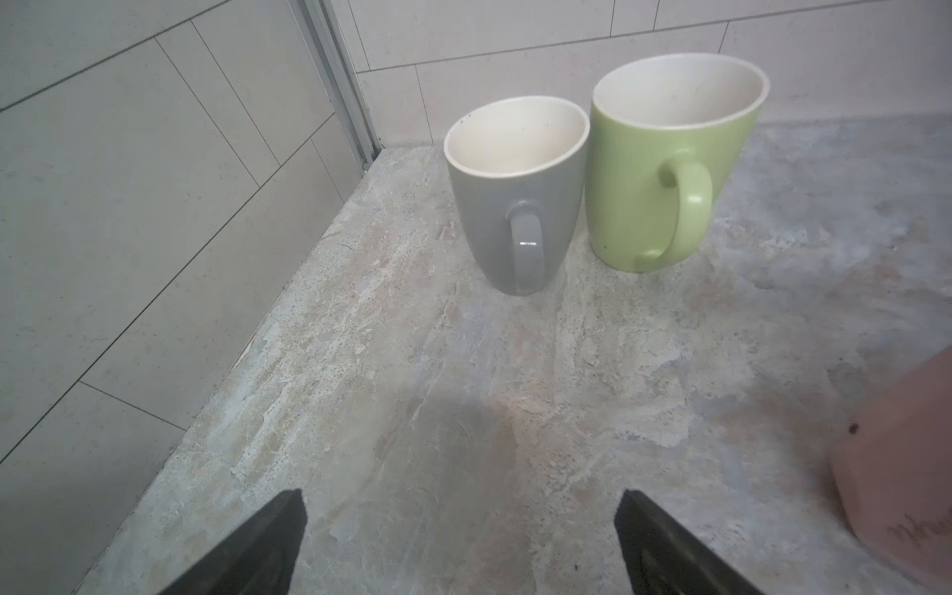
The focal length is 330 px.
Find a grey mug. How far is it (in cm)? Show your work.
Location: (515, 206)
Edges: (451, 183), (580, 202)
Span in the image = √((580 - 451)² + (202 - 183)²) = 130 px
True span ≈ 7.4 cm
Depth = focal length · true span / span in the image = 330 · 7.4 / 130 = 18.8 cm
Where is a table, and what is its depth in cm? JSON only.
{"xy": [463, 386], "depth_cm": 21.5}
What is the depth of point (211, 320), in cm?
29.6
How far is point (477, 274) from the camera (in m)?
0.269
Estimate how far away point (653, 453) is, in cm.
17.1
